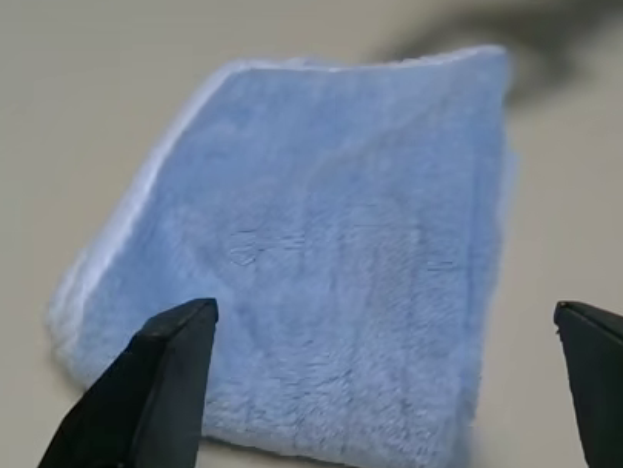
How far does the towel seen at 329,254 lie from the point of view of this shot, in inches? 8.4in
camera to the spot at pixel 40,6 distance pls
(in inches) 14.8in
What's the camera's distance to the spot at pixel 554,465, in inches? 6.7in
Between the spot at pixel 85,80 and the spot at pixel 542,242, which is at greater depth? the spot at pixel 85,80
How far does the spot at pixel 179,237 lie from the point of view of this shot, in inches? 8.6in
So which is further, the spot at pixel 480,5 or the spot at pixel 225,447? the spot at pixel 480,5
